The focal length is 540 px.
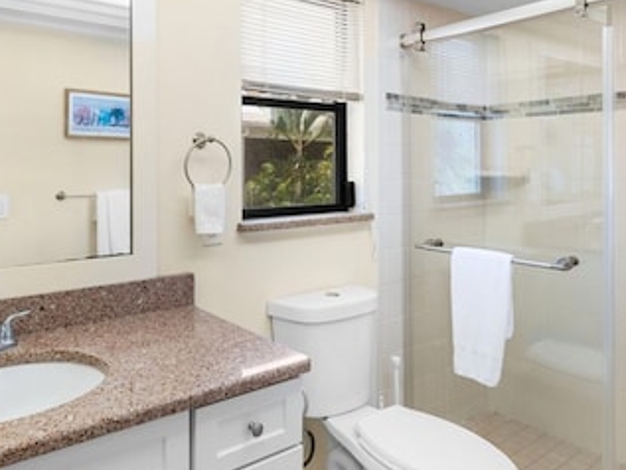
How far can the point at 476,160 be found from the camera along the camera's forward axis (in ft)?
7.66

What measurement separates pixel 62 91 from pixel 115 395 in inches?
33.7

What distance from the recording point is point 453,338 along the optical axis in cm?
238

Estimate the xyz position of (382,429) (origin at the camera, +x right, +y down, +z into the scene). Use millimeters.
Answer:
(198, 609, 1902)

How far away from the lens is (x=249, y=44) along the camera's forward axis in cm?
187

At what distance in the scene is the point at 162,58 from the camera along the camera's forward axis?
1.59 m

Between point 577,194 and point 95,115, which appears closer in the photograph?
point 95,115

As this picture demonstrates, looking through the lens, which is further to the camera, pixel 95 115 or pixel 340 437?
pixel 340 437

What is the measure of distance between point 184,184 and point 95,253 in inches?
14.1

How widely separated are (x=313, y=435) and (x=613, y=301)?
3.81 ft

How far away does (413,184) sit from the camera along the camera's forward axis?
97.2 inches

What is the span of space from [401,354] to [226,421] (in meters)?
1.43

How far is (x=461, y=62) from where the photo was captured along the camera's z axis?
2300 millimetres

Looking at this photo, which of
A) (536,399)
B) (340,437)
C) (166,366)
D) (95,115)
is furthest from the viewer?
(536,399)

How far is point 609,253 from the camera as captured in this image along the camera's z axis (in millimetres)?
1980

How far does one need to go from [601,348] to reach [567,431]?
0.38m

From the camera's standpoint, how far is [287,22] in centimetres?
198

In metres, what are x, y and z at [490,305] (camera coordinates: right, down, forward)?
(0.62, 0.24, 2.17)

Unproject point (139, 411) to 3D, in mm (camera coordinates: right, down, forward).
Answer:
(-335, 329, 1036)

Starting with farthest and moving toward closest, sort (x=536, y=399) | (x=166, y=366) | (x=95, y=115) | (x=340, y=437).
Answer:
(x=536, y=399) → (x=340, y=437) → (x=95, y=115) → (x=166, y=366)

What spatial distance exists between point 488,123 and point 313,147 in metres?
0.70

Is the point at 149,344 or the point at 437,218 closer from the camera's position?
the point at 149,344

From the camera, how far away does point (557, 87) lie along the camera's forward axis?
2058 millimetres
